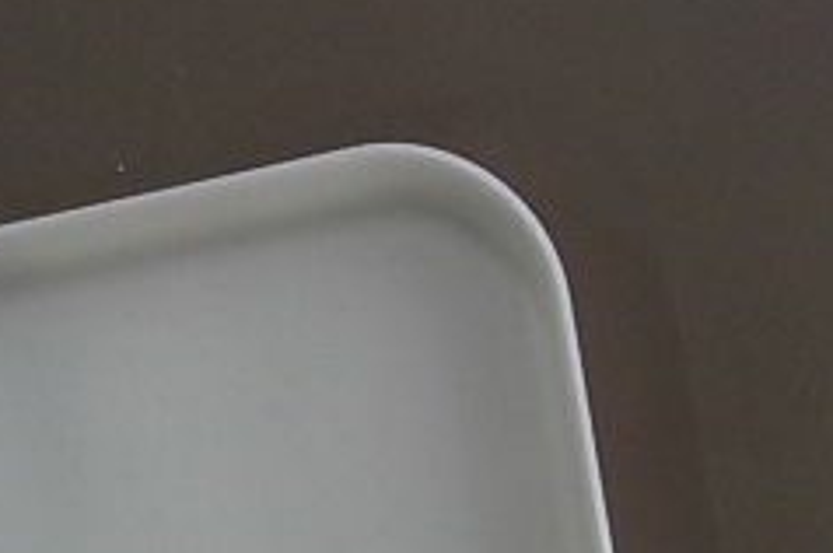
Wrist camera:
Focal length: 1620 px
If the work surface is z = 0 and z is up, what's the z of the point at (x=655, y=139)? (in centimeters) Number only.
0.0

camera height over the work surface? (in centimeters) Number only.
29.8

